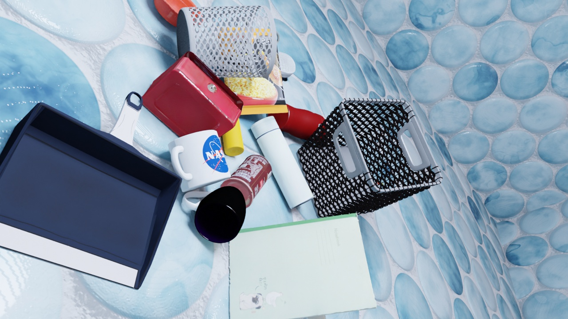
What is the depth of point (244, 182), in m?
0.822
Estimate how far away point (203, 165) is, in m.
0.683
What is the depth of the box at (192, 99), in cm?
78.7
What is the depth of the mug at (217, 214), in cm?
75.3
